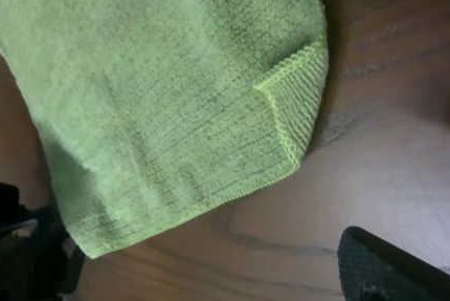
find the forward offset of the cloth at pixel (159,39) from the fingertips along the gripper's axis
I'd say 0.122 m.
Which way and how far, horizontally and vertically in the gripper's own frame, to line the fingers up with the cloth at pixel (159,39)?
You'd move 0.010 m left and 0.040 m up.
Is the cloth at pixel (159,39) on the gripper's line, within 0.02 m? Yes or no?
no
